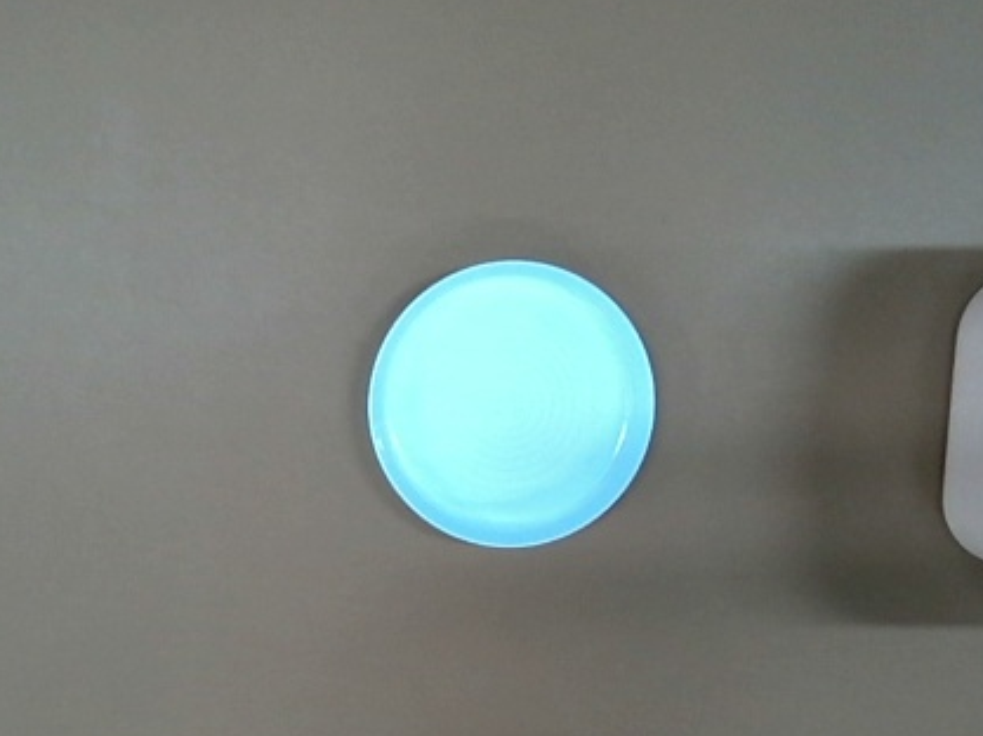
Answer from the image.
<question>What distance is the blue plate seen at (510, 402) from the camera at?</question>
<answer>about 60.6cm</answer>
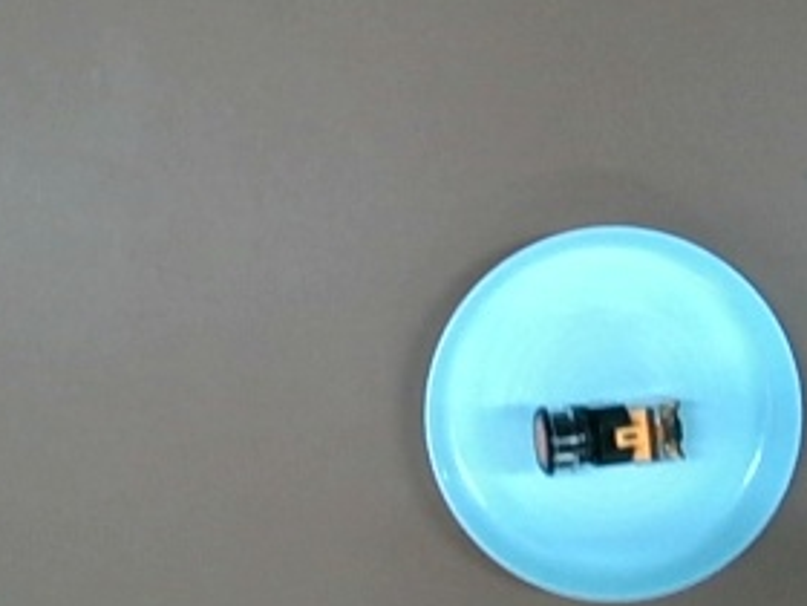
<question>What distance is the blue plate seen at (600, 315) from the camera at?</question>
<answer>about 56.7cm</answer>
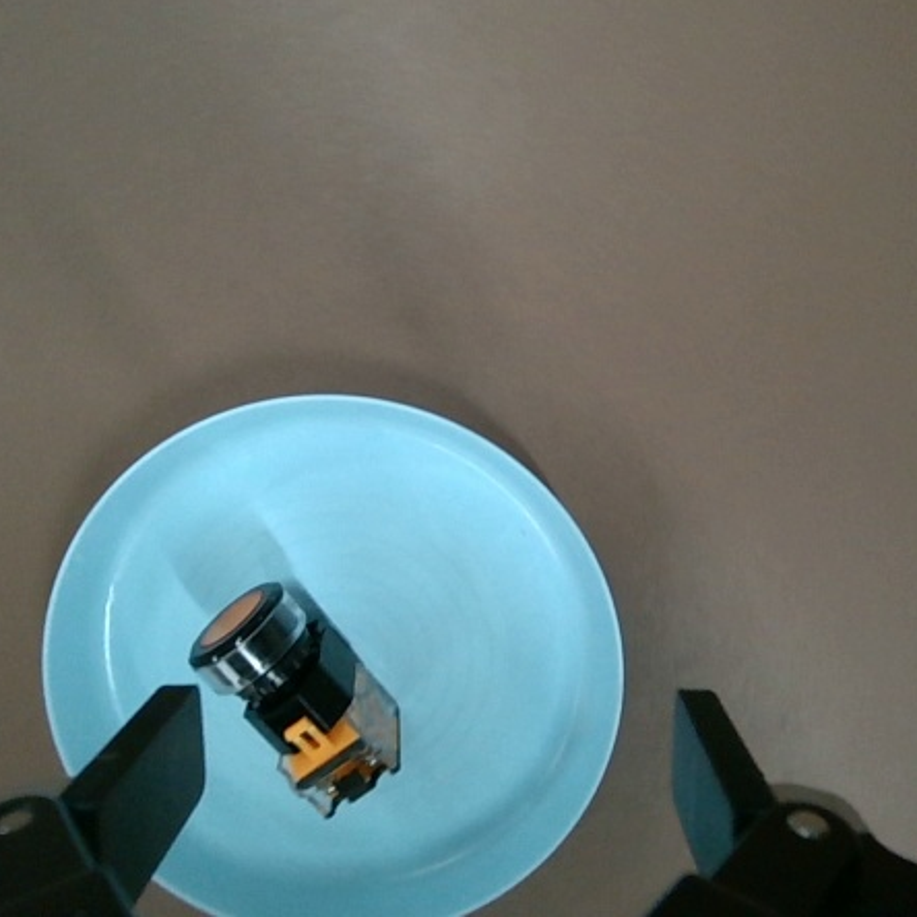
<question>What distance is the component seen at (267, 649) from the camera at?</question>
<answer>about 23.5cm</answer>
